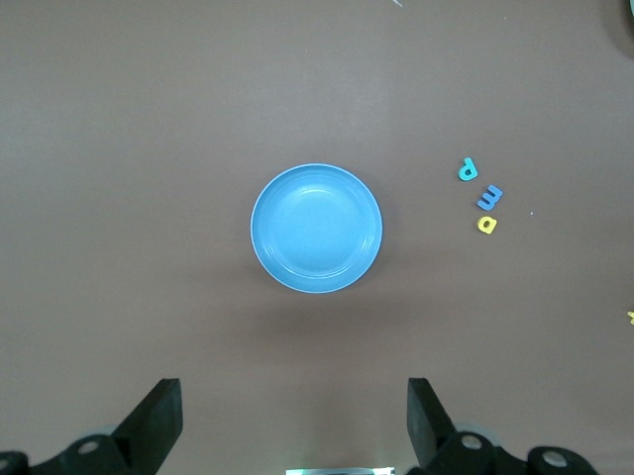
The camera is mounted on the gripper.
[request] What's the approach distance from the fingertips to the blue plate at (316, 229)?
A: 297 millimeters
B: 440 millimeters
C: 650 millimeters
D: 201 millimeters
[reply] B
[request] Say the move that gets the fingers lined up with the blue plate at (316, 229).
A: right by 4 millimeters; up by 44 millimeters
B: right by 4 millimeters; down by 44 millimeters
[reply] A
